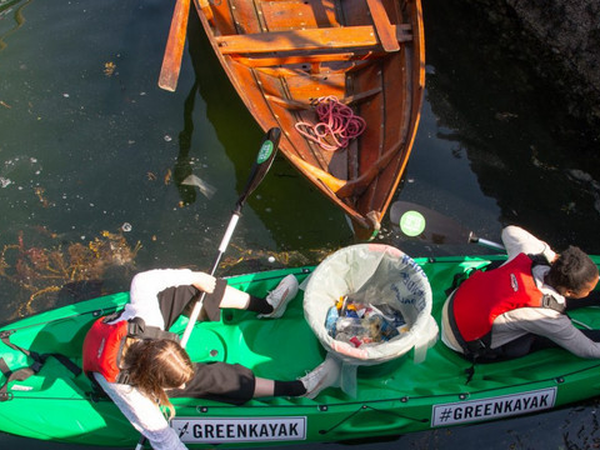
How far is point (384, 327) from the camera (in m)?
4.141
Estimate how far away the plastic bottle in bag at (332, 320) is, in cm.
404.9
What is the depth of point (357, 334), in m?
4.090
